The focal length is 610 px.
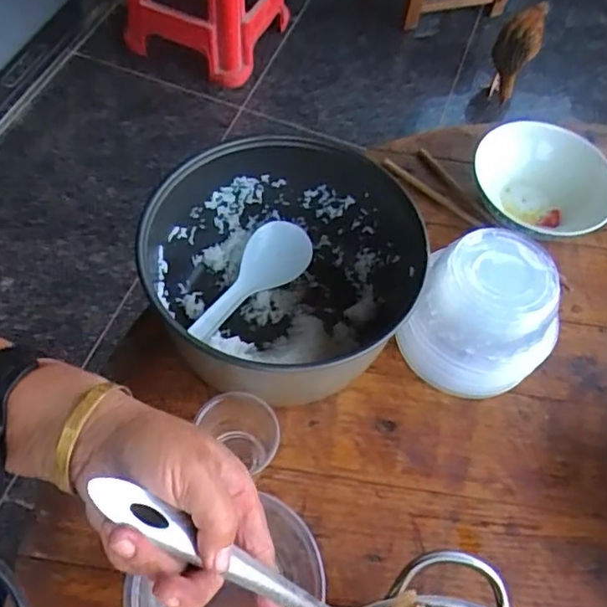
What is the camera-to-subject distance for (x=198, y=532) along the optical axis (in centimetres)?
29.6

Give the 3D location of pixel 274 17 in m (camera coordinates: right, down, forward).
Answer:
(-0.092, -0.902, 1.904)

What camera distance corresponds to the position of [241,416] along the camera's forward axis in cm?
55.0

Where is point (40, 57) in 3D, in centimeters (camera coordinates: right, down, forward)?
(-72.2, -67.6, 164.6)

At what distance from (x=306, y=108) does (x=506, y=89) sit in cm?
60.0

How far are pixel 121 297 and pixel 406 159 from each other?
865 mm

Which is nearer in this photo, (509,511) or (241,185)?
(509,511)

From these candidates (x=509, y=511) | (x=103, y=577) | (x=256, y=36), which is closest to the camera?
(x=103, y=577)

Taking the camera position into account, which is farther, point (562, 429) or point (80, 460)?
point (562, 429)

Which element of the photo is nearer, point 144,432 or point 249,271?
point 144,432

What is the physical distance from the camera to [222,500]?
0.953ft

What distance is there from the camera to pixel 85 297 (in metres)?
1.374

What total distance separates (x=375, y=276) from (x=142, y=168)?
43.06 inches

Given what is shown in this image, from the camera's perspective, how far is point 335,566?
0.492 metres

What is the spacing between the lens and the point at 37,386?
32.6cm

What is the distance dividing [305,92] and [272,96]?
11.2cm

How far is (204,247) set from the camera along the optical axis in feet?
2.009

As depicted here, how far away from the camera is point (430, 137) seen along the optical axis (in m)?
0.746

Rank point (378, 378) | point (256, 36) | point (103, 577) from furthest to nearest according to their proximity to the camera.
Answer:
point (256, 36), point (378, 378), point (103, 577)

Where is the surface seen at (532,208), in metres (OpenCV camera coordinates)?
(0.261, -0.109, 0.698)

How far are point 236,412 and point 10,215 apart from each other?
43.05 inches

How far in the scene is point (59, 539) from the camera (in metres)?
0.482

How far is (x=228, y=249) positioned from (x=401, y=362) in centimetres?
20.8
